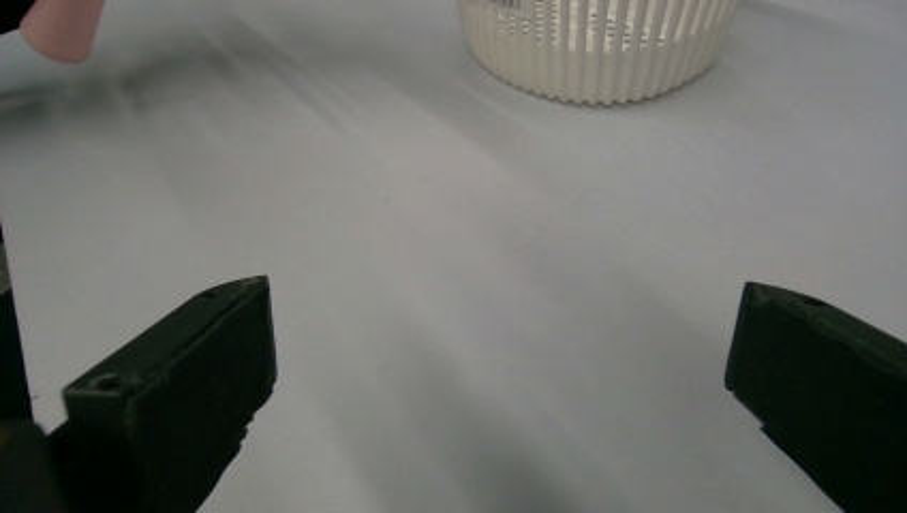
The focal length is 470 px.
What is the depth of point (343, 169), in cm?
23.9
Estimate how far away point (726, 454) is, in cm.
13.6
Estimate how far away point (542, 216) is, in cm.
20.0
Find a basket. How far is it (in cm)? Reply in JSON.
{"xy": [593, 52], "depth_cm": 21.0}
